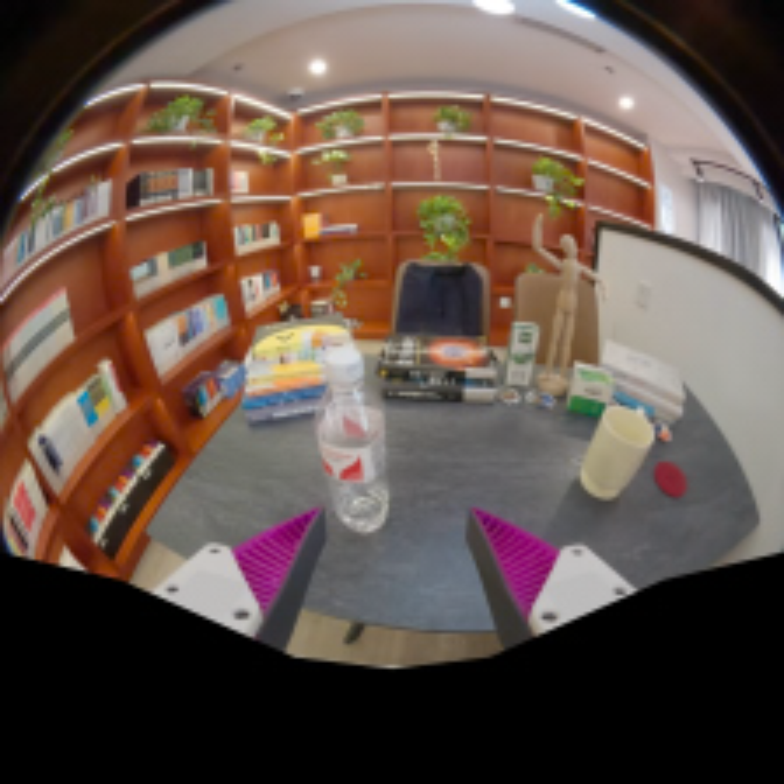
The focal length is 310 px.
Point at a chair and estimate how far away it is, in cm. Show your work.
Pixel: (442, 302)
Opposite edges: (398, 297), (489, 301)
Size in the image = √((489 − 398)² + (301 − 297)²) = 91 px
Real size ≈ 35.9 cm
Depth = focal length × real size / size in the image = 310 × 35.9 / 91 = 122.3 cm
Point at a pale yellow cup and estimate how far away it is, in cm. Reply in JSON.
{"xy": [617, 453], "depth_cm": 30.3}
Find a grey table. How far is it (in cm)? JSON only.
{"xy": [439, 526], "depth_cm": 34.8}
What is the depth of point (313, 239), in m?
2.384
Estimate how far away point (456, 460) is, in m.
0.447
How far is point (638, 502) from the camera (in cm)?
32.2
